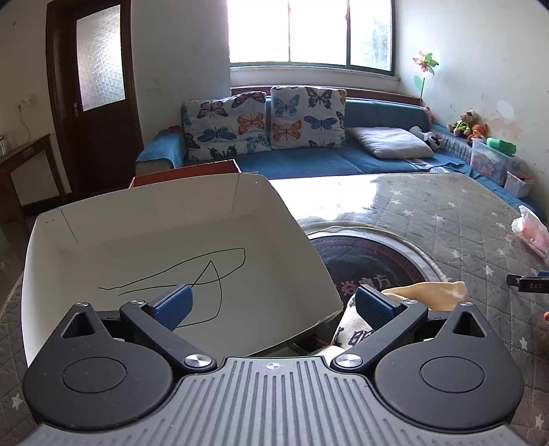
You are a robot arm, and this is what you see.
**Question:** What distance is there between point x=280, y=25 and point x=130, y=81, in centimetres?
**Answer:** Roughly 153 centimetres.

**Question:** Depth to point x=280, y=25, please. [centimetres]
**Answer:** It's roughly 198 centimetres from the lens.

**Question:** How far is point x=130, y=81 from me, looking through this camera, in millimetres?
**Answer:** Approximately 1461 millimetres.

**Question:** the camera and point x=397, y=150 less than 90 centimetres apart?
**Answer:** no

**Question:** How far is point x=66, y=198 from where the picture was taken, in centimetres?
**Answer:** Point x=66, y=198 sits about 169 centimetres away.

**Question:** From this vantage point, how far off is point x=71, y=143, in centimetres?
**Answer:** 156 centimetres.

